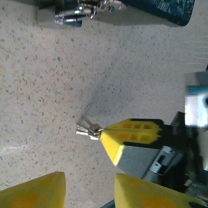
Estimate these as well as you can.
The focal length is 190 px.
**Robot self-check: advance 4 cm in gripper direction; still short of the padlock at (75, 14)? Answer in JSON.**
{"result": true}

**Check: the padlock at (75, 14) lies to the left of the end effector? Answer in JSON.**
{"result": true}

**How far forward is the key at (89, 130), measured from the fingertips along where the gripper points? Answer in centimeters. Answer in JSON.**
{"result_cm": 15.5}

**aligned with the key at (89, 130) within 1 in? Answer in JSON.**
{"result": false}

